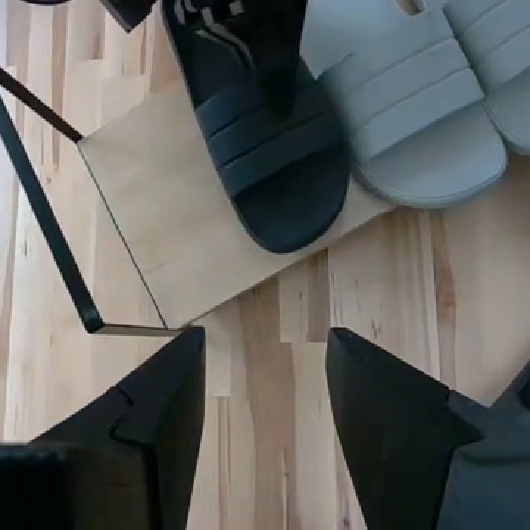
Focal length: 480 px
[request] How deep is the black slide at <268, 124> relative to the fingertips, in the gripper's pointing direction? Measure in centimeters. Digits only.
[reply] 22.9
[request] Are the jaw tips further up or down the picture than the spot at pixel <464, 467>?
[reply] Up.
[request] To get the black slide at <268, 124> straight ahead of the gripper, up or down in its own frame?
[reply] up
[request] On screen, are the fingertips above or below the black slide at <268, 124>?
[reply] Below.
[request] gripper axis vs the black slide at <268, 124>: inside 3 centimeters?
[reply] No.
